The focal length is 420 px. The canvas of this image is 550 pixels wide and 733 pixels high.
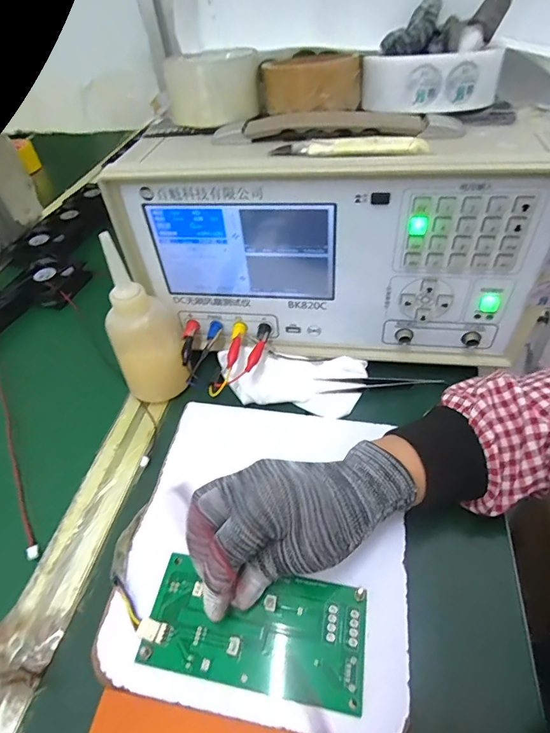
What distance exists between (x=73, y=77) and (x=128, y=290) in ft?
0.965

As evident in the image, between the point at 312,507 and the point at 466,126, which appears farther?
the point at 466,126

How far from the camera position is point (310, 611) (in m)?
0.266

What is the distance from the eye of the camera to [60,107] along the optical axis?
0.481 metres

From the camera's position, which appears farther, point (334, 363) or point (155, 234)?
point (334, 363)

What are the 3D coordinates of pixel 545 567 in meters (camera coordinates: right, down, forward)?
(0.463, 0.344, 0.714)

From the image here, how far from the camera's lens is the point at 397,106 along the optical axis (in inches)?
13.33

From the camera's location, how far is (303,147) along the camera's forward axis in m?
0.313

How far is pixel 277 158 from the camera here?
312 mm

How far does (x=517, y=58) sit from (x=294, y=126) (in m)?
0.202

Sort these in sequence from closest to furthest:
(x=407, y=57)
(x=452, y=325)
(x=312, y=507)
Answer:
(x=312, y=507), (x=407, y=57), (x=452, y=325)

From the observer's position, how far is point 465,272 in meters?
0.337

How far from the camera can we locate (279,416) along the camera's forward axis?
37.5cm

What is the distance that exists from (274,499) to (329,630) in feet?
0.308

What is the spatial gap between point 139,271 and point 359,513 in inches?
11.19

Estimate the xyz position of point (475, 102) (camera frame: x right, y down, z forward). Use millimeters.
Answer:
(157, -206, 327)

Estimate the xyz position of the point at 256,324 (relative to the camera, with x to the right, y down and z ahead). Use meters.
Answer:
(-0.018, -0.041, 0.415)

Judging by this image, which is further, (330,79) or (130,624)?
(330,79)

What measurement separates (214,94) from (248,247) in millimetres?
125

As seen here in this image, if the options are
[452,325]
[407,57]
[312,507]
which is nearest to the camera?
[312,507]

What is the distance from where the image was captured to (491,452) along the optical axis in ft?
0.933

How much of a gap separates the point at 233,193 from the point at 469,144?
0.177 meters

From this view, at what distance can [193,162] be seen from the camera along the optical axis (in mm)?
319
